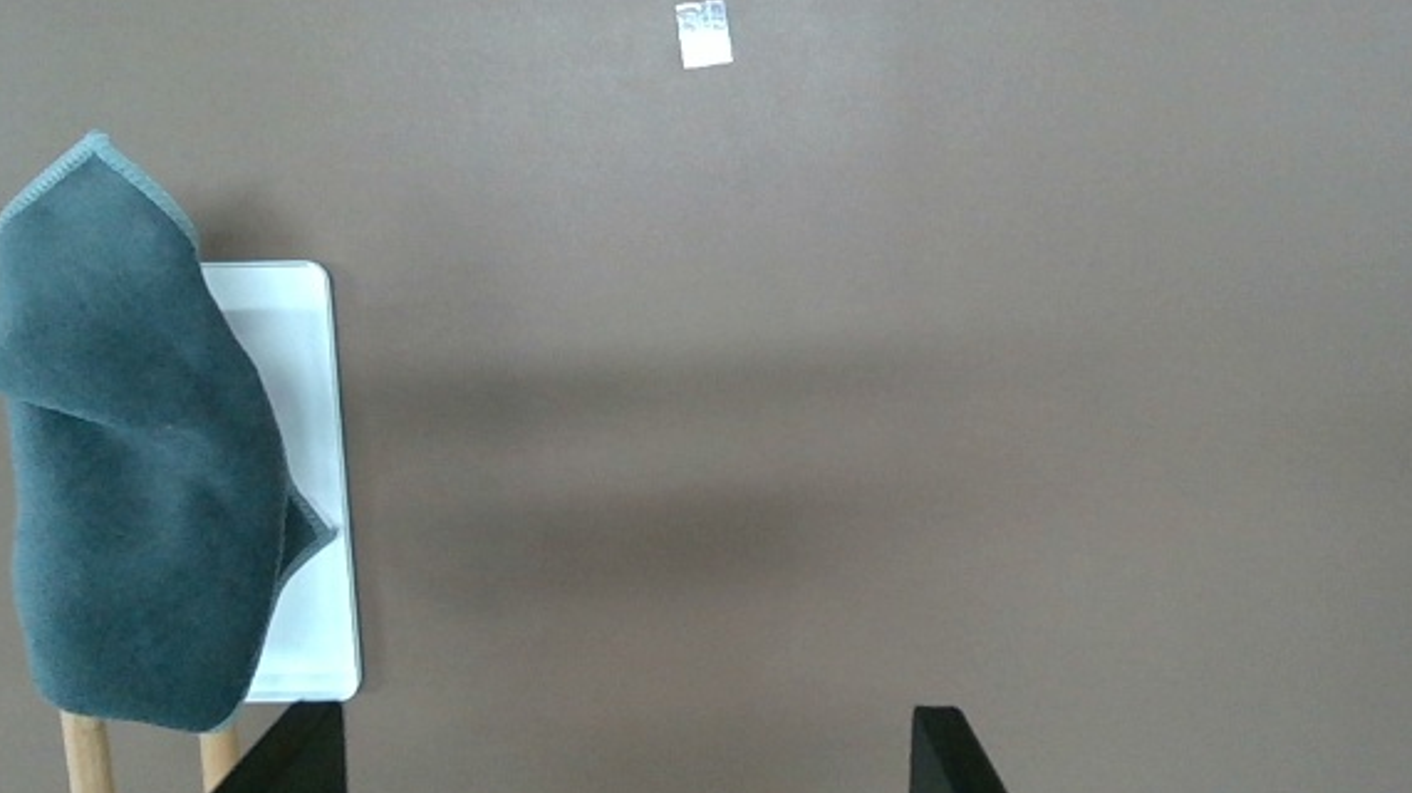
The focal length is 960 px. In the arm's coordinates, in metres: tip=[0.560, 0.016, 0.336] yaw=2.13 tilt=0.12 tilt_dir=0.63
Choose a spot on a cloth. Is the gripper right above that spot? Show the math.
Cloth: pixel (130, 499)
Going straight down, the gripper lands at: (667, 344)
Offset right in the picture ≈ -0.194 m
Offset up in the picture ≈ -0.022 m
Picture right, in the arm's axes = (cos(yaw), sin(yaw)) = (cos(2.13), sin(2.13)) = (-0.531, 0.848)
Picture up, in the arm's axes = (-sin(yaw), cos(yaw)) = (-0.848, -0.531)
Move = offset right × picture right + offset up × picture up = -0.194 × (-0.531, 0.848) + (-0.022) × (-0.848, -0.531) = (0.122, -0.153) m
New position = tip + move = (0.560, 0.016) + (0.122, -0.153) = (0.682, -0.137) m
Length of the move = √(0.122² + (-0.153)²) = 0.196 m
Lined up (within 0.02 m)? 0.196 ≥ 0.02, so no
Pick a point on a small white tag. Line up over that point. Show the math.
Small white tag: pixel (704, 35)
Going straight down, the gripper lands at: (667, 344)
Offset right in the picture ≈ 0.023 m
Offset up in the picture ≈ 0.153 m
Picture right, in the arm's axes = (cos(yaw), sin(yaw)) = (cos(2.13), sin(2.13)) = (-0.531, 0.848)
Picture up, in the arm's axes = (-sin(yaw), cos(yaw)) = (-0.848, -0.531)
Move = offset right × picture right + offset up × picture up = 0.023 × (-0.531, 0.848) + 0.153 × (-0.848, -0.531) = (-0.142, -0.062) m
New position = tip + move = (0.560, 0.016) + (-0.142, -0.062) = (0.418, -0.046) m
Length of the move = √((-0.142)² + (-0.062)²) = 0.155 m
Lined up before moving (within 0.02 m)? 0.155 ≥ 0.02, so no
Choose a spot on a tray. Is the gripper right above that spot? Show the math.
Tray: pixel (310, 474)
Going straight down, the gripper lands at: (667, 344)
Offset right in the picture ≈ -0.189 m
Offset up in the picture ≈ -0.062 m
Picture right, in the arm's axes = (cos(yaw), sin(yaw)) = (cos(2.13), sin(2.13)) = (-0.531, 0.848)
Picture up, in the arm's axes = (-sin(yaw), cos(yaw)) = (-0.848, -0.531)
Move = offset right × picture right + offset up × picture up = -0.189 × (-0.531, 0.848) + (-0.062) × (-0.848, -0.531) = (0.153, -0.127) m
New position = tip + move = (0.560, 0.016) + (0.153, -0.127) = (0.713, -0.111) m
Length of the move = √(0.153² + (-0.127)²) = 0.199 m
Lined up (within 0.02 m)? 0.199 ≥ 0.02, so no
